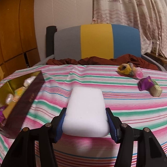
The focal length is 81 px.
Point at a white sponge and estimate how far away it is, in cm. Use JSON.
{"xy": [86, 111], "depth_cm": 10.3}
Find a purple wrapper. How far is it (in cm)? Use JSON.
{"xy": [145, 83], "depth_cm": 22.1}
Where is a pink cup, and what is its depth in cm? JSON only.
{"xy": [139, 73], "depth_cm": 27.1}
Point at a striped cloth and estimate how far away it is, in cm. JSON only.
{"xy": [127, 107], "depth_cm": 18.0}
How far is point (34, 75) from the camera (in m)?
0.31
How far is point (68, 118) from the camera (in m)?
0.09
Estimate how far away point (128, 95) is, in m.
0.22
